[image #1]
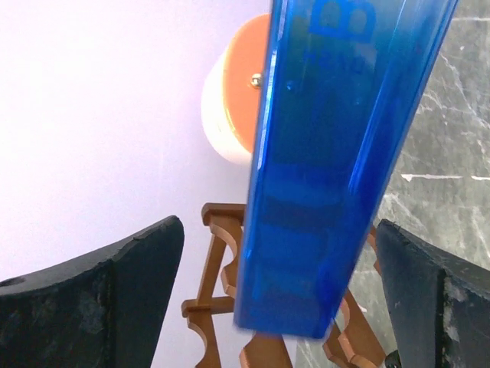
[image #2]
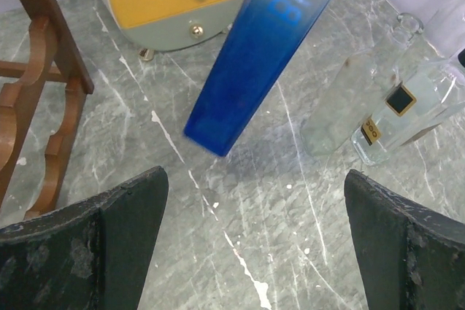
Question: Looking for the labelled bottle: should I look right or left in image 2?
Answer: right

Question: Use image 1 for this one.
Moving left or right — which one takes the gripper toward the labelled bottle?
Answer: right

